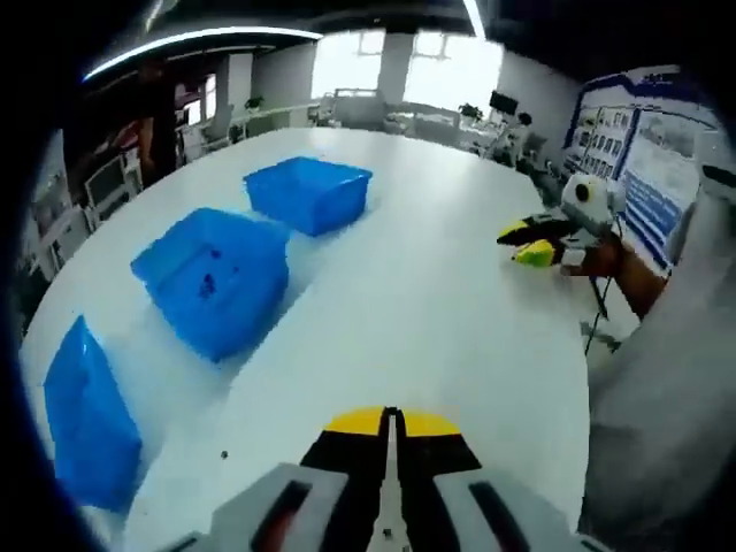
what is distance of the white table located at <437, 334> to the camera
Report lengths in m.
=> ~0.204m
does the spot at <329, 257> sit further than 0.18m away from the lens
=> yes
Tell me which of the spot at <484, 243> and the spot at <236, 285> sits nearer to the lens.
=> the spot at <236, 285>
Please tell me the depth of the spot at <317, 374> as seen from the camera. Report lengths in m.
=> ~0.169m
How far apart are the white table located at <437, 334> and the spot at <484, 243> in real space, point to point? Report lengths in m.
=> ~0.182m
